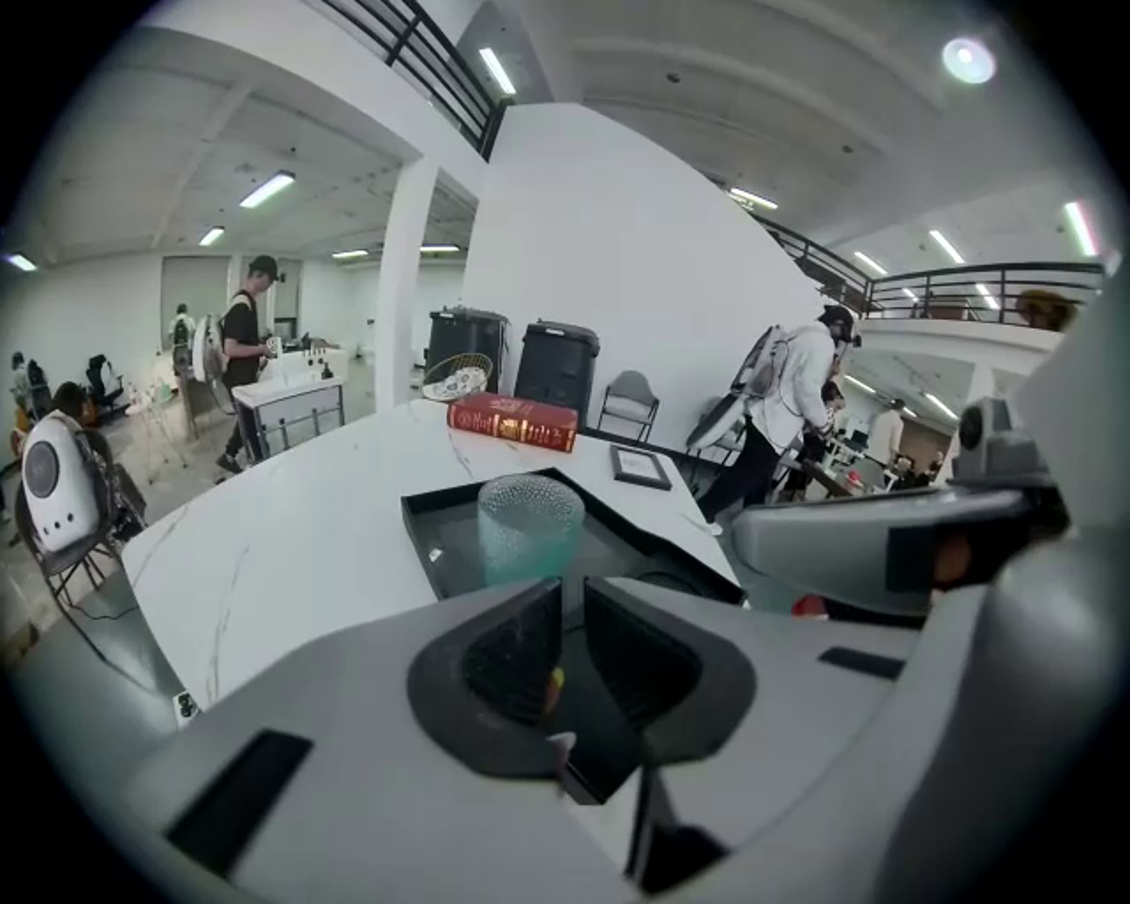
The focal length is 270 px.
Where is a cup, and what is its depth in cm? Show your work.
Location: (527, 523)
Edge pixels: (477, 532), (584, 519)
Apparent size = √((584 - 477)² + (532 - 519)²) = 108 px
Actual size ≈ 7.7 cm
Distance = focal length · actual size / apparent size = 270 · 7.7 / 108 = 19.2 cm
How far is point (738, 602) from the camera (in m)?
0.207
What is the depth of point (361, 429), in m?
0.439
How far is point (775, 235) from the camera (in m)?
2.632
